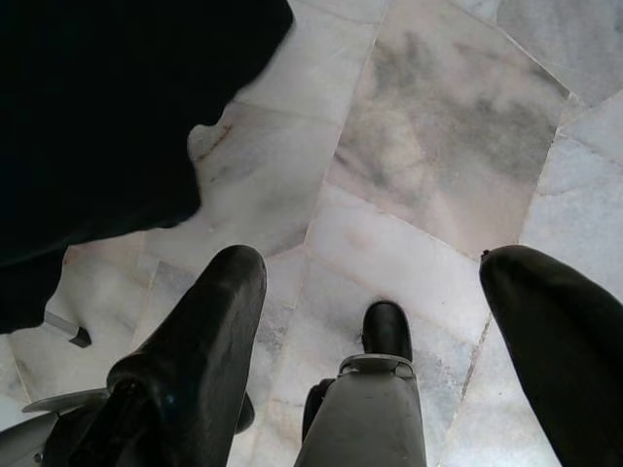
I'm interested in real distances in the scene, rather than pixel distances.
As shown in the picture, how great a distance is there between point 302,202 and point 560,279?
1.919 feet

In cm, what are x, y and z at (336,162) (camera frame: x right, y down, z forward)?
(4.0, -10.8, 64.7)

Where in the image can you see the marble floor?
(438, 146)

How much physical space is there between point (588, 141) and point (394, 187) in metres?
0.29

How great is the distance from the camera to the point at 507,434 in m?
0.58

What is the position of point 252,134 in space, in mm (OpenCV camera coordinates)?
(-103, -162, 680)

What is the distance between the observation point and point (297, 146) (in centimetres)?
66.3

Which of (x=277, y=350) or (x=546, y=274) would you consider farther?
(x=277, y=350)

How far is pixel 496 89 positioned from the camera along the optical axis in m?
0.61

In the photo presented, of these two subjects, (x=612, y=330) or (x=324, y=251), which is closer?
(x=612, y=330)

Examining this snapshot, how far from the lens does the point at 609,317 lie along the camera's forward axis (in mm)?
65

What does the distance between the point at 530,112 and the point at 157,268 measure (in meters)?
0.67

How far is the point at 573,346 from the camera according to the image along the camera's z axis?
0.220 ft

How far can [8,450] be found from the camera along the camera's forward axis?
371 mm

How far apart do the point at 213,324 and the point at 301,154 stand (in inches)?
24.01

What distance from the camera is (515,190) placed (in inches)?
23.47

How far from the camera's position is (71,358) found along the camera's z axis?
72.0 cm
